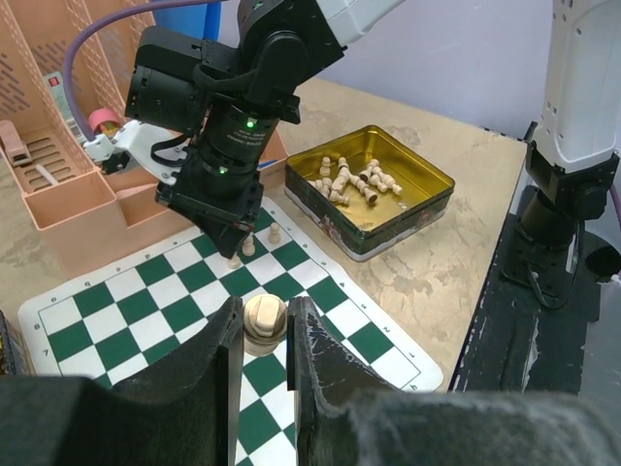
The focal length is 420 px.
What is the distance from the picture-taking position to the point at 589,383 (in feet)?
1.391

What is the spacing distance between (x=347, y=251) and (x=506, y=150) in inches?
14.89

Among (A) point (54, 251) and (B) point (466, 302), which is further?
(B) point (466, 302)

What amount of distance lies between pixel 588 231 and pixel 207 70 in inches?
21.45

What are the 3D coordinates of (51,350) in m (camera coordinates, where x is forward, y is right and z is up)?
(0.411, -0.264, -0.120)

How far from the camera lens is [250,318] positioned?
13.1cm

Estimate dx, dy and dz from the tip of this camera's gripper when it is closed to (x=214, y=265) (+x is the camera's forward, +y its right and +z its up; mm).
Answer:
(355, -103, -13)

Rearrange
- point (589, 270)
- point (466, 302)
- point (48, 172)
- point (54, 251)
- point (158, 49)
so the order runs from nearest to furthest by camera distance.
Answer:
point (158, 49)
point (54, 251)
point (466, 302)
point (589, 270)
point (48, 172)

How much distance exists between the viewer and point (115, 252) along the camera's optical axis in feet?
1.610

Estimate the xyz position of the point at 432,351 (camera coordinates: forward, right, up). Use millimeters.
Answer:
(446, 129, -126)

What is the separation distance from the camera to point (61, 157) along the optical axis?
2.014ft

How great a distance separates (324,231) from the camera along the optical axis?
0.552 metres

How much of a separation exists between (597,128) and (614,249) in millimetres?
222

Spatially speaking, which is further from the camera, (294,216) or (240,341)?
(294,216)

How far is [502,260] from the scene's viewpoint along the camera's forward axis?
53.7 cm

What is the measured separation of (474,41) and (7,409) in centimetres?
82.2

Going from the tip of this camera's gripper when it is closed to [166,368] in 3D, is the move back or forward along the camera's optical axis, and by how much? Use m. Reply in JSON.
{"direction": "back", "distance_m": 0.065}

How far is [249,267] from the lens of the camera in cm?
50.4

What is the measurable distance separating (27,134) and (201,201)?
437 mm

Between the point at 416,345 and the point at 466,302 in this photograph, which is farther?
the point at 466,302

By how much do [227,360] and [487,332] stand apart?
437mm

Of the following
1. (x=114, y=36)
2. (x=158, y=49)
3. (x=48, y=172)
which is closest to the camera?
(x=158, y=49)

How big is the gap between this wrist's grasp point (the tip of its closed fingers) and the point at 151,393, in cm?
8.3

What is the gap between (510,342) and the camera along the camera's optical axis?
1.490 ft

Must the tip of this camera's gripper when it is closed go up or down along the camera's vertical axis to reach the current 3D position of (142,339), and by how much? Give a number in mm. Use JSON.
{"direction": "down", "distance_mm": 85}

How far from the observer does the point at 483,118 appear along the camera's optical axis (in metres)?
0.797

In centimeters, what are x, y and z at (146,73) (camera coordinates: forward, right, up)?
(29.6, -11.9, 11.5)
